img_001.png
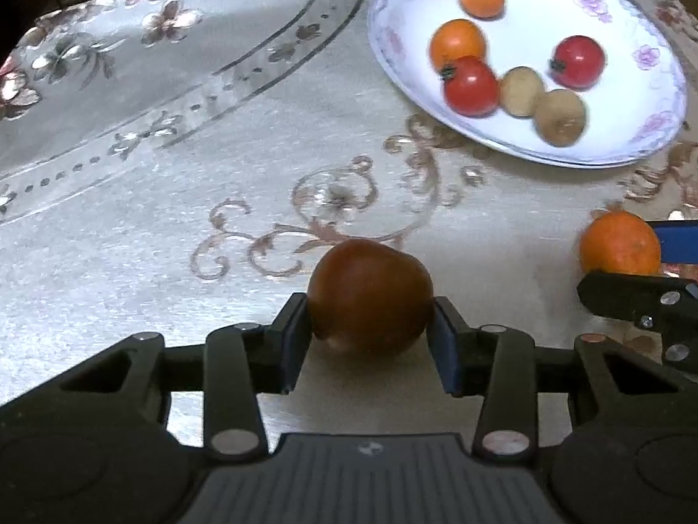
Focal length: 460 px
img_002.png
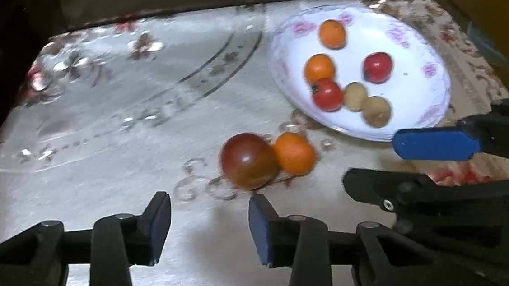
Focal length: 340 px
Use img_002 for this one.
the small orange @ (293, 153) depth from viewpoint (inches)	10
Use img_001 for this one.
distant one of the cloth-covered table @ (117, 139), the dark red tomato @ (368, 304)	cloth-covered table
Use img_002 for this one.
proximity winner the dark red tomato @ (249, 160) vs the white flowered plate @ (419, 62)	dark red tomato
